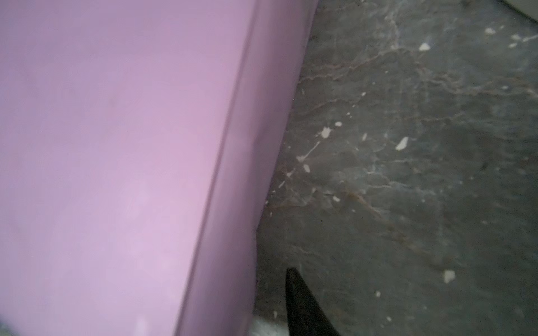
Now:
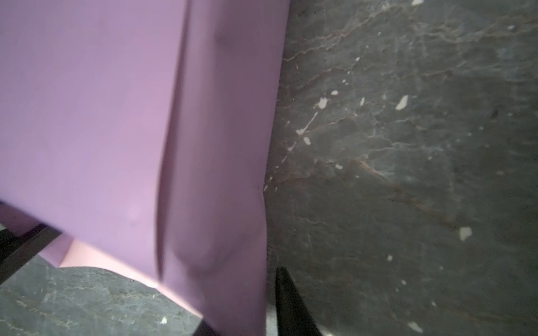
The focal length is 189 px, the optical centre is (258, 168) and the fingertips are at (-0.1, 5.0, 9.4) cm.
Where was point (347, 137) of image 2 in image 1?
[347, 170]
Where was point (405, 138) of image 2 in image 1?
[402, 179]
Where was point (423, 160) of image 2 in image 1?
[417, 202]
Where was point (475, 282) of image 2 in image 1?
[455, 323]
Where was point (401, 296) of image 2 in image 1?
[386, 332]
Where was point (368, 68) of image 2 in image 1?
[372, 105]
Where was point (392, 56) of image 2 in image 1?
[397, 96]
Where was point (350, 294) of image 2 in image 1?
[337, 327]
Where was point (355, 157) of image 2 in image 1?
[353, 191]
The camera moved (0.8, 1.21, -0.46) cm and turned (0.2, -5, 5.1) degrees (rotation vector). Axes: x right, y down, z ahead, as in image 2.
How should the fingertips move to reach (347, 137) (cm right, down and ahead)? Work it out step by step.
Same point in image 1: (347, 170)
Lens distortion: small, but non-square pixels can throw off triangulation
Depth: about 9.9 cm
Right of the camera = (x - centre x) * depth / focal length = (347 - 258) * 9.9 / 189 = 4.7 cm
Down from the camera = (y - centre y) * depth / focal length = (137 - 168) * 9.9 / 189 = -1.6 cm
From the fingertips = (right, down, depth) - fingertips = (4.7, -1.6, 9.9) - (-0.1, 5.0, 9.4) = (4.8, -6.6, 0.5) cm
Would closing now pinch that exact spot? no
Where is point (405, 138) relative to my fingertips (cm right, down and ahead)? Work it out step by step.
Same point in image 1: (402, 179)
Lens distortion: small, but non-square pixels can throw off triangulation
Depth: about 9.2 cm
Right of the camera = (x - centre x) * depth / focal length = (405 - 258) * 9.2 / 189 = 7.2 cm
Down from the camera = (y - centre y) * depth / focal length = (138 - 168) * 9.2 / 189 = -1.5 cm
From the fingertips = (right, down, depth) - fingertips = (7.2, -1.5, 9.2) - (-0.1, 5.0, 9.4) = (7.3, -6.5, -0.2) cm
Would closing now pinch that exact spot? no
